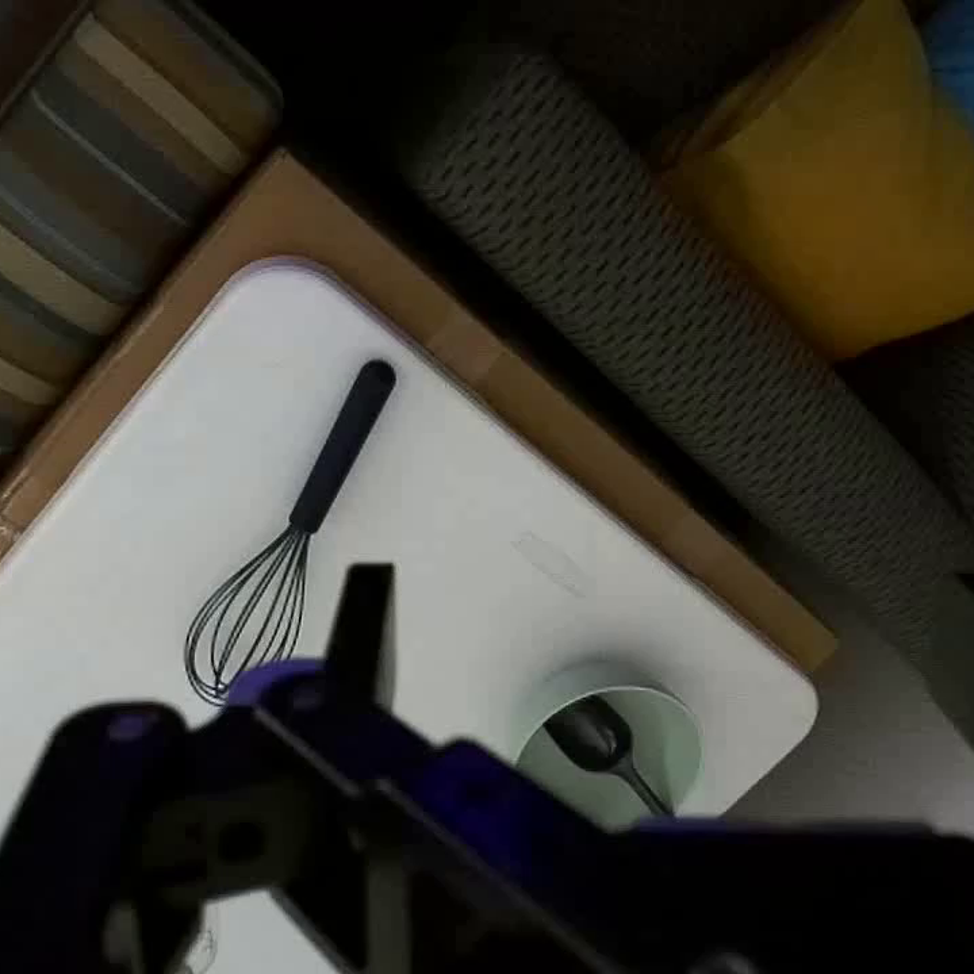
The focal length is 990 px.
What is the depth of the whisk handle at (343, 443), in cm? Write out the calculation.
Real size ≈ 12.8 cm
Opposite edges: (302, 529), (384, 362)
Size in pixels = √((384 − 302)² + (529 − 362)²) = 186 px
Distance from the camera = focal length × real size ÷ size in pixels = 990 × 12.8 ÷ 186 = 68.1 cm
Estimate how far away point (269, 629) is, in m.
0.710
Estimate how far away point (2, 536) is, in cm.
68.0
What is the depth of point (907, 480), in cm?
77.1
